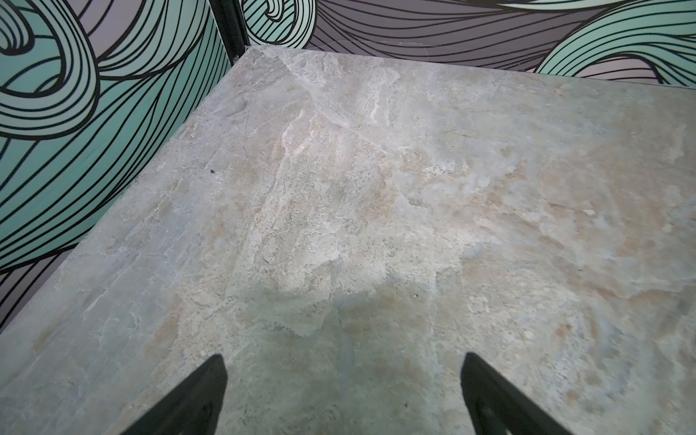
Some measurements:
Relative to the camera, pixel 491,95 is deeper than pixel 133,316 by 12.9 centimetres.
Pixel 396,162 lies at roughly 23.1 centimetres from the camera.
The range from the camera to pixel 279,255 is 18.1 centimetres.
